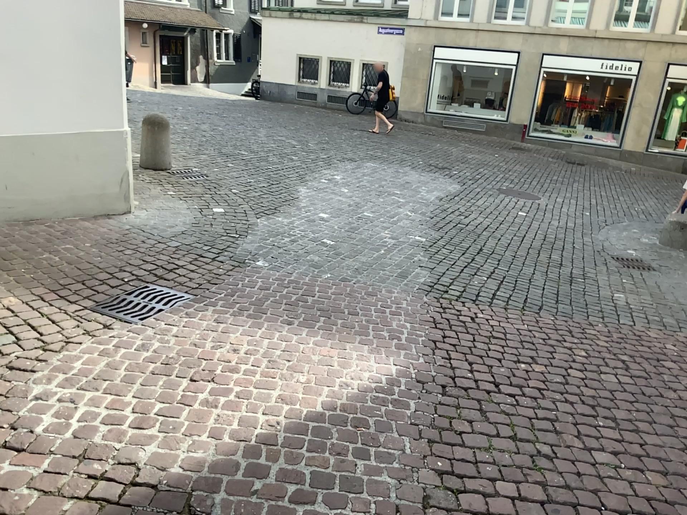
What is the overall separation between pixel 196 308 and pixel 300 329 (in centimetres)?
66

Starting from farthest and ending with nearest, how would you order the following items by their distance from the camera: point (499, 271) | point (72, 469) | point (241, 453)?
1. point (499, 271)
2. point (241, 453)
3. point (72, 469)

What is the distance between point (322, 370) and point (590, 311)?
2468mm

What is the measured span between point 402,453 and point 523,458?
20.8 inches

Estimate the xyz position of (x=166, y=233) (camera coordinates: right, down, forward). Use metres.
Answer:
(-1.43, -0.20, 4.74)

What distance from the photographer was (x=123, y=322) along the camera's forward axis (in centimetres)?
318

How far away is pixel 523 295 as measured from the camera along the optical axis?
14.6 ft

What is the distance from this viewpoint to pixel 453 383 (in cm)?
297

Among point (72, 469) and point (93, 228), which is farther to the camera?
point (93, 228)

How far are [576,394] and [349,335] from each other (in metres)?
1.28

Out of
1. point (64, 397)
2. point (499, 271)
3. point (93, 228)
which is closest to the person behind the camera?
point (64, 397)

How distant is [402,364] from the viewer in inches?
122

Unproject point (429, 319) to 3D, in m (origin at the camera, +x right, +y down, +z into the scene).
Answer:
(0.61, 0.41, 3.77)

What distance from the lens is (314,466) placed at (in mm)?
2172

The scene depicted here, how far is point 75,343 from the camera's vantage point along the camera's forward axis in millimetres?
2873

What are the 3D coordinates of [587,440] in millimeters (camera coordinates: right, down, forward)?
(1148, 837, 2611)

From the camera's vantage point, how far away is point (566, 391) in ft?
9.96

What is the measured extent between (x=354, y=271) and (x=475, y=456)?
2293mm

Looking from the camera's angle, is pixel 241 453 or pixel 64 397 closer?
pixel 241 453

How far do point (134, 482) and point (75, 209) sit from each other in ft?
11.4

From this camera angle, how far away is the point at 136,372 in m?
2.66

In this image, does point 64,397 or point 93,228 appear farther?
point 93,228

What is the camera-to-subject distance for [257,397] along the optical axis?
2604mm
